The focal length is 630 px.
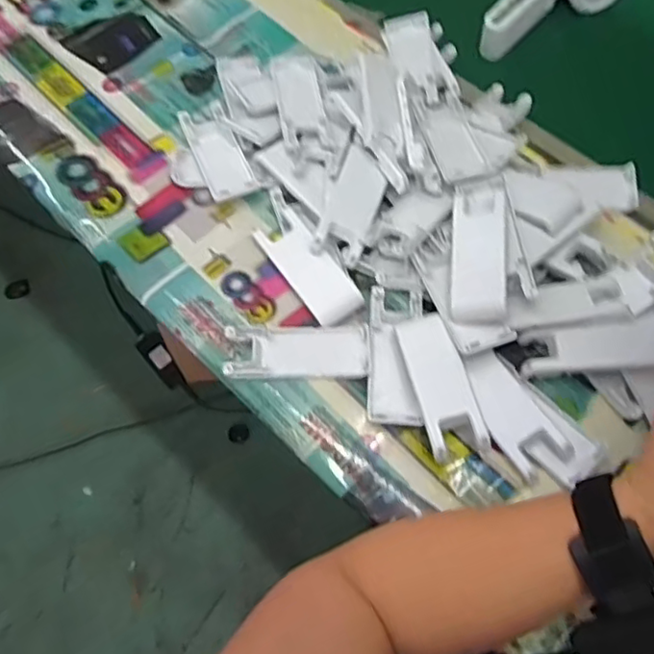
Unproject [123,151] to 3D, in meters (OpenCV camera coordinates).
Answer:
(-0.179, -0.154, 0.554)

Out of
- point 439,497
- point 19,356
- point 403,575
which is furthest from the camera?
point 19,356

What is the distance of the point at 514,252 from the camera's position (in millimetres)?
454

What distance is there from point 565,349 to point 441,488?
13.0cm

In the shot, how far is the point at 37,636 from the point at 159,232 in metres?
0.848

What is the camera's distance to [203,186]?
1.745ft

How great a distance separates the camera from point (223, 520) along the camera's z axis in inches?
43.67

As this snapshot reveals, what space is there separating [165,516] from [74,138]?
758 millimetres

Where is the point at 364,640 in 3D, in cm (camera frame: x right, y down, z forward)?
(1.9, 16.0, 32.1)

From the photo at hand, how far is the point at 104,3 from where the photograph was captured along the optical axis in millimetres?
638

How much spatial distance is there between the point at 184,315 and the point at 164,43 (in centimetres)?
30.0

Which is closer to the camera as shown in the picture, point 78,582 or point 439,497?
point 439,497

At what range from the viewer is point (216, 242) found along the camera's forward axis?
51.3 cm

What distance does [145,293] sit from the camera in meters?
0.492

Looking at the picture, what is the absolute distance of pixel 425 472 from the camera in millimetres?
432

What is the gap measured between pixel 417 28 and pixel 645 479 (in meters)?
0.432

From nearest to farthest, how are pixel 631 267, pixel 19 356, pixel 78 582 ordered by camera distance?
pixel 631 267 → pixel 78 582 → pixel 19 356

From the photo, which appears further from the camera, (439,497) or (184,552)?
(184,552)

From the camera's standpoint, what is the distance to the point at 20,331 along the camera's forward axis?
129.7 centimetres

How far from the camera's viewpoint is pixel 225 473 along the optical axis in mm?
1144

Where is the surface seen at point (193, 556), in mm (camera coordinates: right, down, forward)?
(-230, 395, 1086)

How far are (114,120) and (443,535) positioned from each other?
1.473 feet

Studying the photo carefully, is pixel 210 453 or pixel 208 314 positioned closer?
pixel 208 314
